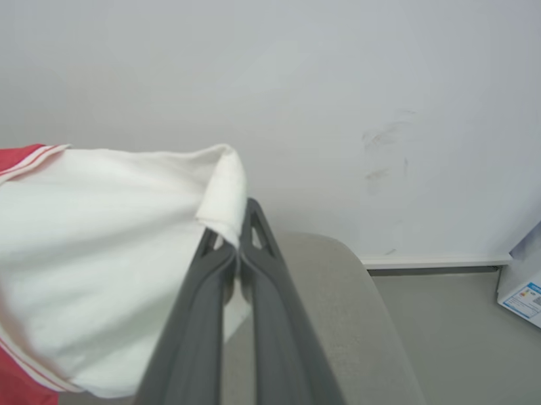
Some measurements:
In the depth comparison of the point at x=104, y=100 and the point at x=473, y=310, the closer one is the point at x=104, y=100.
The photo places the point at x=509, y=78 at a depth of 57.9 cm.
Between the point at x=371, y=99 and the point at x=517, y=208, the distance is 55.9 cm.
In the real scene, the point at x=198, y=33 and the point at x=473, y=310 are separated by 97.0 cm, point to point.
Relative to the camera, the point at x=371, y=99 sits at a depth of 55.8 cm.
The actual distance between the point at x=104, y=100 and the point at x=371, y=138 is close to 47.0 cm.
